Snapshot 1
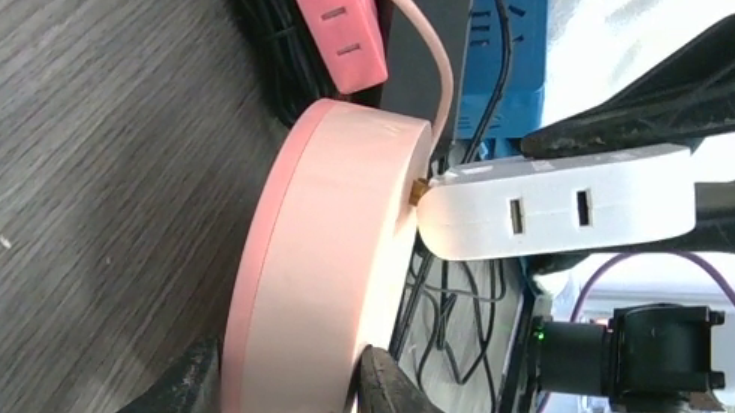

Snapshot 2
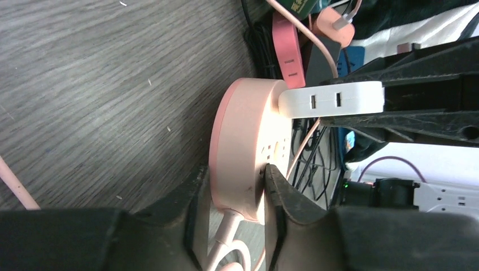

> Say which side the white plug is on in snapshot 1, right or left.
Right
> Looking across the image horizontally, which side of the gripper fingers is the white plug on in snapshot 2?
Right
